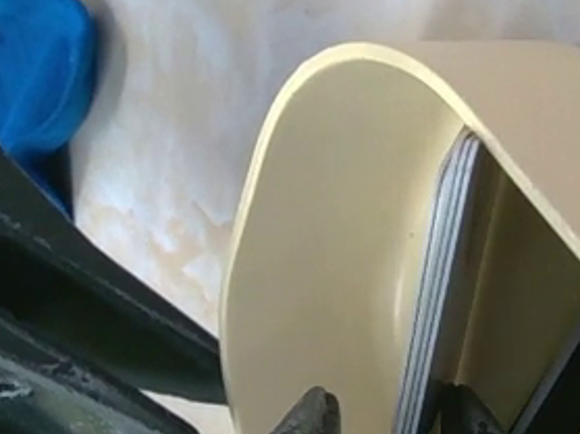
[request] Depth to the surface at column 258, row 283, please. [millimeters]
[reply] 166
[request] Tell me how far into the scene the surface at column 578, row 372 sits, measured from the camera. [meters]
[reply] 0.139
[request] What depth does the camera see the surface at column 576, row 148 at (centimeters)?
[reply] 10.5
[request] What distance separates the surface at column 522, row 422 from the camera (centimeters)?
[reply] 14.5
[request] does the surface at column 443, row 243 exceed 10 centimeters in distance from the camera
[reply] yep
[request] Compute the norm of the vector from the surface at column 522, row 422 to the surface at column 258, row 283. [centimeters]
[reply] 5.4
